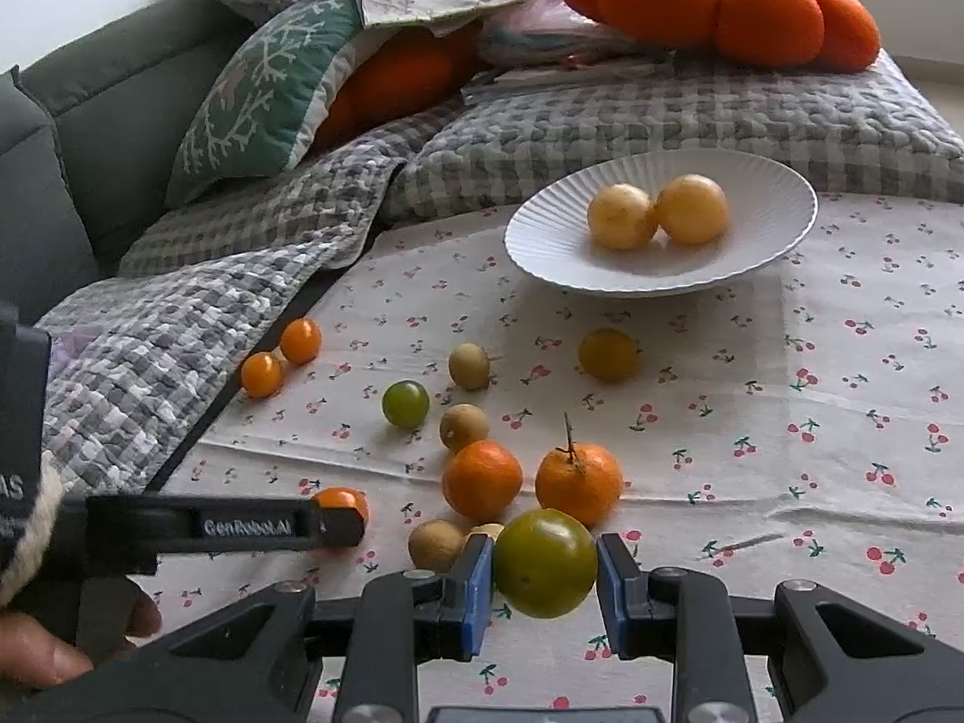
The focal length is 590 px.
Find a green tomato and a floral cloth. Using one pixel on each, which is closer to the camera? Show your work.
Green tomato: pixel (405, 404), depth ≈ 32.7 cm
Floral cloth: pixel (932, 415), depth ≈ 25.0 cm
Comparison: 25.0 < 32.7
Closer: floral cloth
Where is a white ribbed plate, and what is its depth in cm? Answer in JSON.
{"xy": [769, 198], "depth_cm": 36.9}
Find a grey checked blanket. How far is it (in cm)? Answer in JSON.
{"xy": [857, 134], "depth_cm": 39.0}
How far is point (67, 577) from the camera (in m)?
0.14
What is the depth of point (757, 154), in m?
0.42
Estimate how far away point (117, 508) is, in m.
0.14
